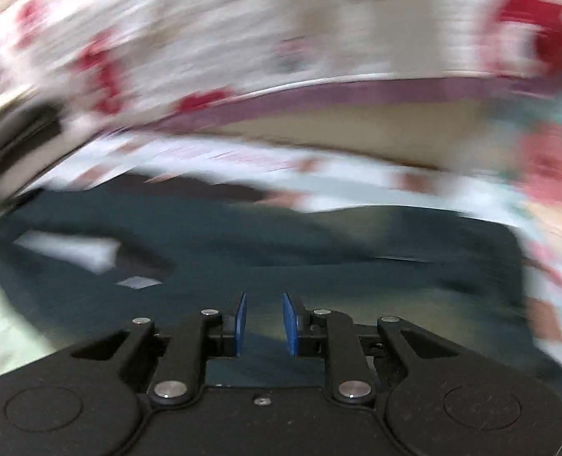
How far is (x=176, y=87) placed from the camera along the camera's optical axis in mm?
617

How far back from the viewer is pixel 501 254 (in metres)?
0.296

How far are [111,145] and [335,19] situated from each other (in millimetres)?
580

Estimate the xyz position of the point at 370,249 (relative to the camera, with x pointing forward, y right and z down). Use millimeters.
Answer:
(329, 98, 24)

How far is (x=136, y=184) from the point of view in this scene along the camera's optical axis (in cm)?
50.8

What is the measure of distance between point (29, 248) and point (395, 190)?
595mm

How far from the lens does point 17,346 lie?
0.234 m

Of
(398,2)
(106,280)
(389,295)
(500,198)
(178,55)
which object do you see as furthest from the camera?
(178,55)

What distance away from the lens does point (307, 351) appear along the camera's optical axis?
0.093 metres

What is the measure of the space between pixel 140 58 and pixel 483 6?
716mm

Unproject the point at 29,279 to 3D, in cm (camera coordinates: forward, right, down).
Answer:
(31.4, -33.8, 7.0)

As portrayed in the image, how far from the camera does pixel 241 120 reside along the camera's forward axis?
621mm

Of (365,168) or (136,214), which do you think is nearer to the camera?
(136,214)

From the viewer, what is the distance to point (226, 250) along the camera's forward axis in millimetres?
353

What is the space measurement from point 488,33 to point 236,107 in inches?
20.11

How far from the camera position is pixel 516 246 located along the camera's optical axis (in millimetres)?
303

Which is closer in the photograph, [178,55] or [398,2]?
[398,2]
